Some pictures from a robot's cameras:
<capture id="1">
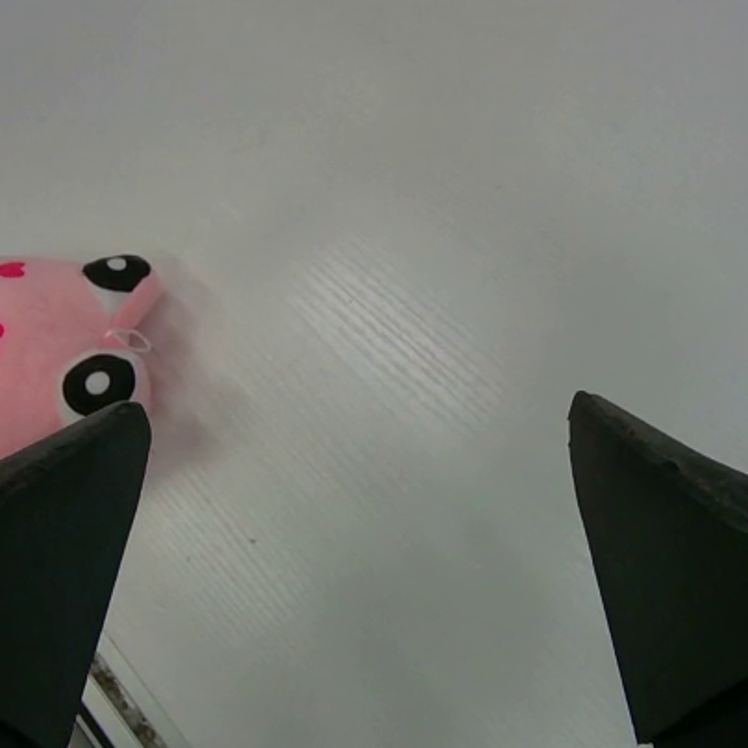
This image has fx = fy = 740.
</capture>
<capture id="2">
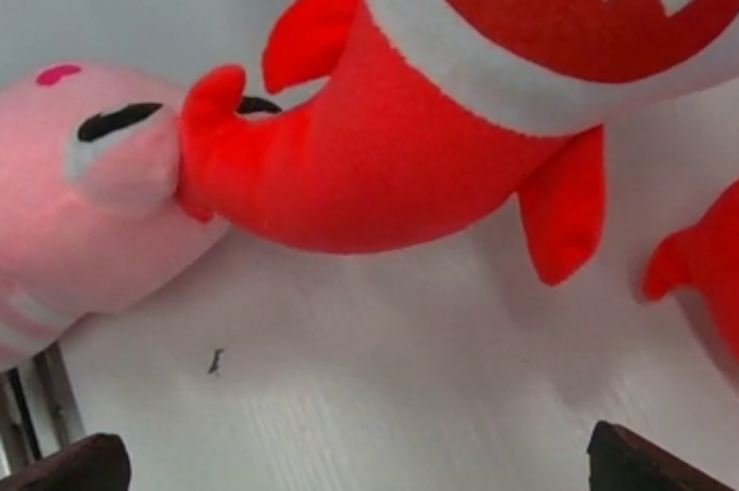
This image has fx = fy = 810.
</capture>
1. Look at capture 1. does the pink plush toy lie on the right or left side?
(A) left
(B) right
(A)
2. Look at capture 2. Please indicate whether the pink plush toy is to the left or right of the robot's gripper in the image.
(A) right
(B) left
(B)
